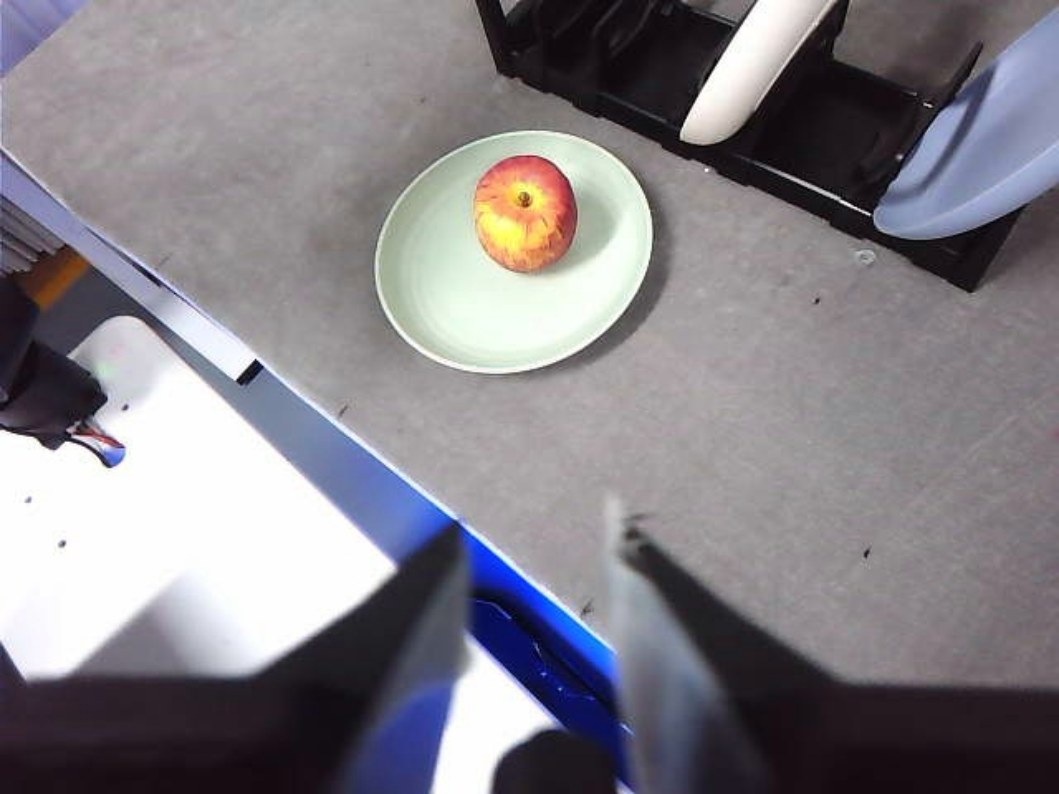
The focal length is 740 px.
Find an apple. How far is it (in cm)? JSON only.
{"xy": [523, 197], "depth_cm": 47.9}
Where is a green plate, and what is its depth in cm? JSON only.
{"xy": [475, 315], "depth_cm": 52.4}
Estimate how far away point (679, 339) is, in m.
0.498
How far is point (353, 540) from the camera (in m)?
0.484
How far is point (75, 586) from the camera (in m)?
0.502
